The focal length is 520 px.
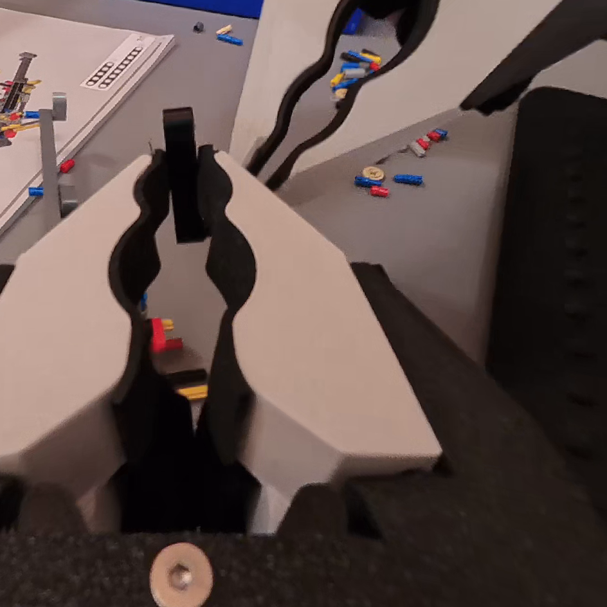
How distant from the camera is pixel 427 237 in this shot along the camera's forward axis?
0.31m

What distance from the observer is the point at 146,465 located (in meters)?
0.20

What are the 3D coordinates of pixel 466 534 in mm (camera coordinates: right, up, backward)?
(16, -24, -67)

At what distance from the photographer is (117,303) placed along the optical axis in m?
0.08

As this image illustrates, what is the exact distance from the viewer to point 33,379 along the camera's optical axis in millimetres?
70

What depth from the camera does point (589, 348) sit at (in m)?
0.25

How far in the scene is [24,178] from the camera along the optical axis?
27.6 cm

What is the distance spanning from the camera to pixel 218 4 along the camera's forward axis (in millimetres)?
450

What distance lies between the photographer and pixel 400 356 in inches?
3.37

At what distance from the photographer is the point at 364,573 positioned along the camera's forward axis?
58 mm
